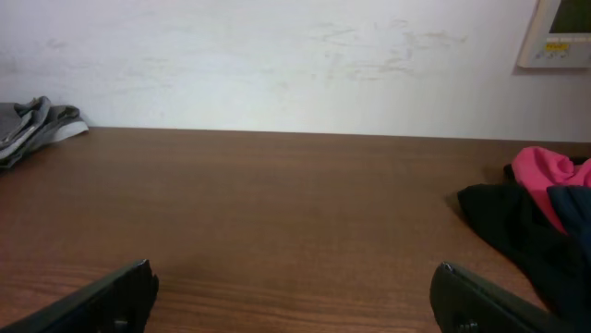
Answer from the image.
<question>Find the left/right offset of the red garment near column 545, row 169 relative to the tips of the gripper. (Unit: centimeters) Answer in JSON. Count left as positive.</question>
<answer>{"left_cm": -33.3}</answer>
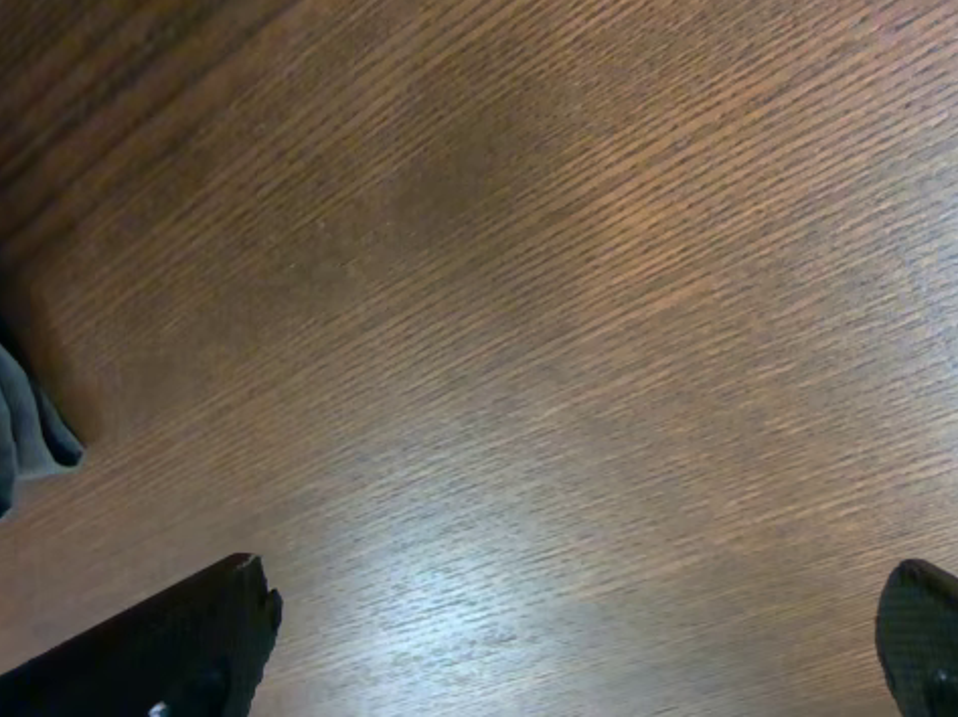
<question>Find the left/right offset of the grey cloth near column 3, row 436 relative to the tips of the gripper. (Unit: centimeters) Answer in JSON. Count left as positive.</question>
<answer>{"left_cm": 19.8}</answer>
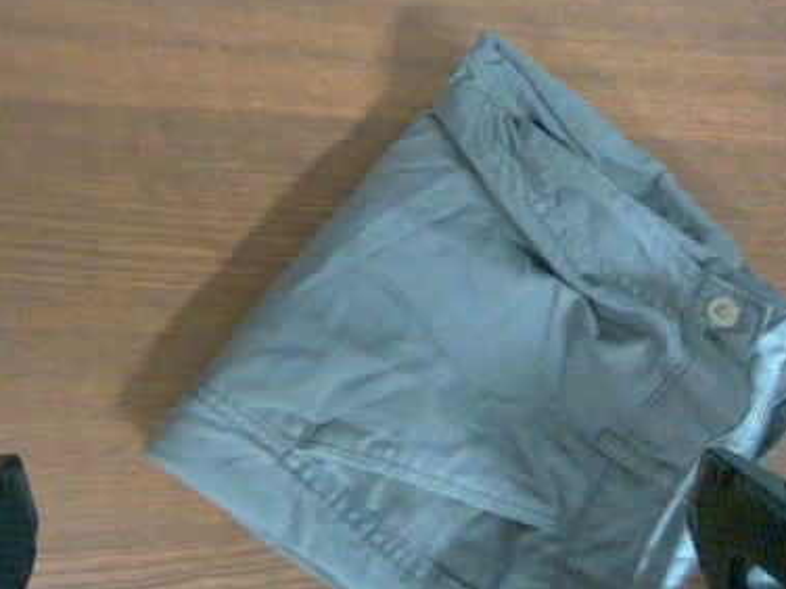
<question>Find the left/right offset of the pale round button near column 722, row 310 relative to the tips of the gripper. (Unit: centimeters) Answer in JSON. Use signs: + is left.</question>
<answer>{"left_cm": -18.5}</answer>
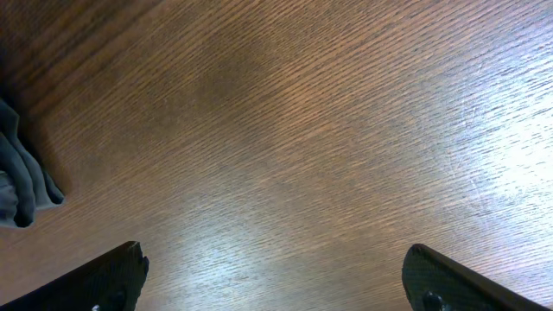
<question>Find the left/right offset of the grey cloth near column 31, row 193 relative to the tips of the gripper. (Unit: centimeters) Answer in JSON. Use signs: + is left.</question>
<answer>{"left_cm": 19.8}</answer>
